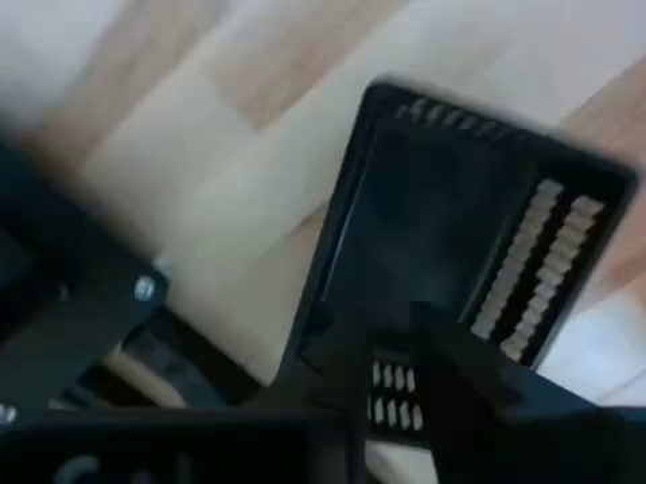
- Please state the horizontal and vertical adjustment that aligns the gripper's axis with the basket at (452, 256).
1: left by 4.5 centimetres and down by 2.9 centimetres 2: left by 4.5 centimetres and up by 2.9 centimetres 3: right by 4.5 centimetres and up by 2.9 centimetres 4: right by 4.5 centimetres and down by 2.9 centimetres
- 4
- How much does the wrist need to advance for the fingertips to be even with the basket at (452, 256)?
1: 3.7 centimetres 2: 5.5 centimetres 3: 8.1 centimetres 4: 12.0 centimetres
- 4
